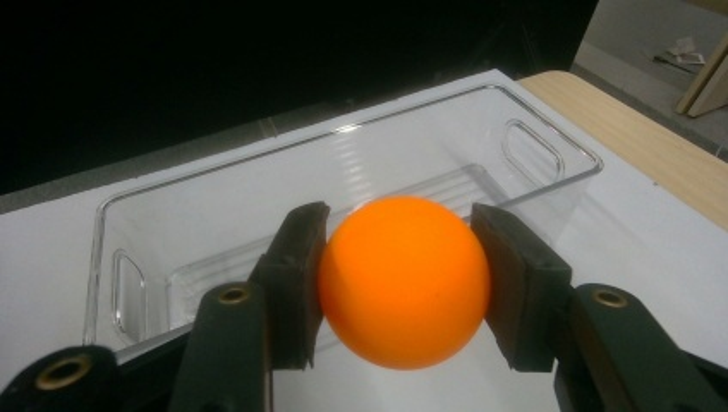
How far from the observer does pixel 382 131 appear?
0.244 m

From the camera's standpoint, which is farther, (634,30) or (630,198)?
(634,30)

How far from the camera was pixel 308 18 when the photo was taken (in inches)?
39.86

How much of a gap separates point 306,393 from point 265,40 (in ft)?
3.360

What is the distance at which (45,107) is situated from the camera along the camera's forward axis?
35.97 inches

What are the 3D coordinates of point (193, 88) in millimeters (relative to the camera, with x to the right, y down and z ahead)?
(-484, -334, 1057)

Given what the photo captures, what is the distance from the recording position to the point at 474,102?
0.258 m

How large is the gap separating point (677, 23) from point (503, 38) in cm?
132.7

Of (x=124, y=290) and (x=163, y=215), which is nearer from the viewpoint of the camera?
(x=124, y=290)

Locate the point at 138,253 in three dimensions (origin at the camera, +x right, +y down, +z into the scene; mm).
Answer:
(-131, 28, 216)

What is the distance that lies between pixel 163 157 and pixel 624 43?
83.58 inches

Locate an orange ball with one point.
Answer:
(404, 278)

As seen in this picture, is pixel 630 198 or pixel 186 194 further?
pixel 630 198

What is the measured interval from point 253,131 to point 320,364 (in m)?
1.312

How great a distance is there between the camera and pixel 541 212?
0.659 ft

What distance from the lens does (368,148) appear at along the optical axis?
250mm

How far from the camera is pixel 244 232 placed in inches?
10.16

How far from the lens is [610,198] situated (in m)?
0.275
